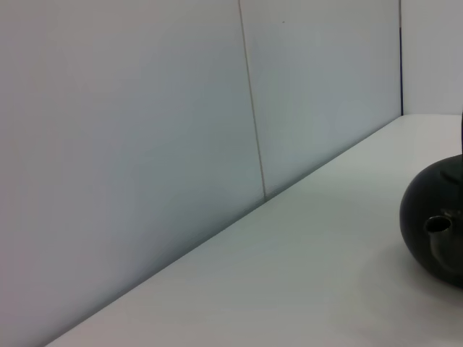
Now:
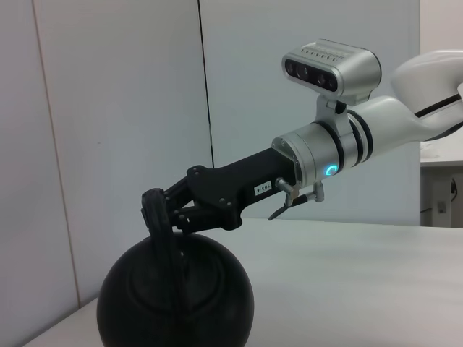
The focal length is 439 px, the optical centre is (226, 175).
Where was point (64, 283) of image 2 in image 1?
[252, 174]
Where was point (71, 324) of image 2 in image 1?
[262, 215]
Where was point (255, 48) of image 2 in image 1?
out of view
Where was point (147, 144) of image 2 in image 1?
[332, 25]
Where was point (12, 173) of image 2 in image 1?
[204, 55]
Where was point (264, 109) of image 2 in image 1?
out of view
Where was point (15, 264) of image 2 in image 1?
[210, 152]
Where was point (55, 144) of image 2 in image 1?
[242, 23]
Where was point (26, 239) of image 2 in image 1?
[218, 127]
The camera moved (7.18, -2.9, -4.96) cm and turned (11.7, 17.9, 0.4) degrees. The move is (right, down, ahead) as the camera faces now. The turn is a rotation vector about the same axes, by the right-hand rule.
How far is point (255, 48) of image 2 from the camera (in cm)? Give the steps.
Same point in image 1: out of view, so can't triangulate
Depth ≈ 82.9 cm
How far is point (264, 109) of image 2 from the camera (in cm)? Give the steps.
Same point in image 1: out of view, so can't triangulate
Depth ≈ 85.0 cm
